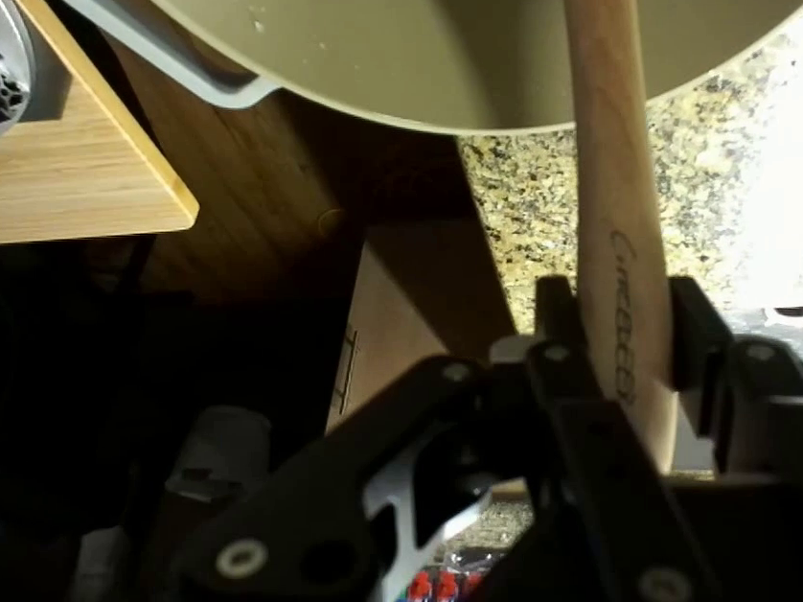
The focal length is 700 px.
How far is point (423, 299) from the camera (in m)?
1.711
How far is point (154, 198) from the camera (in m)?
0.565
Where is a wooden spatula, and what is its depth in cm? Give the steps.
Pixel: (622, 269)
Edge pixels: (577, 194), (655, 186)
Size in pixels = sqrt((655 - 577)**2 + (194 - 186)**2) = 78 px
True size ~ 1.8 cm
Distance from the camera = focal length * true size / size in pixels = 700 * 1.8 / 78 = 16.2 cm
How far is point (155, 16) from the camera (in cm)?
26.1
